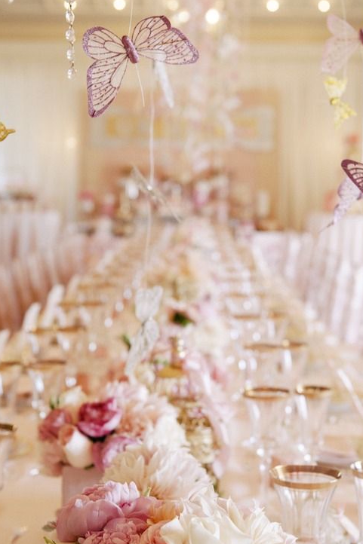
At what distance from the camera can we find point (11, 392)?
84.9 inches

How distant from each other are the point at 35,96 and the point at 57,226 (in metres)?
2.47

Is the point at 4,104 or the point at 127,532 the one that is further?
the point at 4,104

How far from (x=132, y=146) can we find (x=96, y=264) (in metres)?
6.52

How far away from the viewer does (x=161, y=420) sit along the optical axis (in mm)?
1544

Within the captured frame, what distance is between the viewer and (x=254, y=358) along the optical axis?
95.5 inches

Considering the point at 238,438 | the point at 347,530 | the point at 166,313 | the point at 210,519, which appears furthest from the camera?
the point at 166,313

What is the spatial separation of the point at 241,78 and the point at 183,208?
9.18ft

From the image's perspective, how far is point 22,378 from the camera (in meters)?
3.00

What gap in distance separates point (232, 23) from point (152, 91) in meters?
9.09

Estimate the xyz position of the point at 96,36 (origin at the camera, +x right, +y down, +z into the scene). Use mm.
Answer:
(-96, -268, 1084)

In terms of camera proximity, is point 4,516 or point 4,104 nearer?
point 4,516

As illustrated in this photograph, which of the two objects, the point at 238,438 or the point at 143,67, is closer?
the point at 238,438

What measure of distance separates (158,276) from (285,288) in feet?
5.97

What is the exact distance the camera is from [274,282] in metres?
5.75

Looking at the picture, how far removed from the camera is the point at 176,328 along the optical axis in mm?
2916

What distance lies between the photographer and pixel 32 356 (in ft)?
9.78

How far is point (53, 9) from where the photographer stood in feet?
39.8

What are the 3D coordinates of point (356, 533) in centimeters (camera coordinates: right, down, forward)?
(30, 45, 159)

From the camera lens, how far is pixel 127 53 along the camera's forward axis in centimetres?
110

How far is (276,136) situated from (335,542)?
1181 centimetres

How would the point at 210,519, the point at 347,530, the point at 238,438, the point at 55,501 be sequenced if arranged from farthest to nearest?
1. the point at 238,438
2. the point at 55,501
3. the point at 347,530
4. the point at 210,519

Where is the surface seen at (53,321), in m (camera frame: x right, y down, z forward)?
(-0.53, 0.21, 3.95)
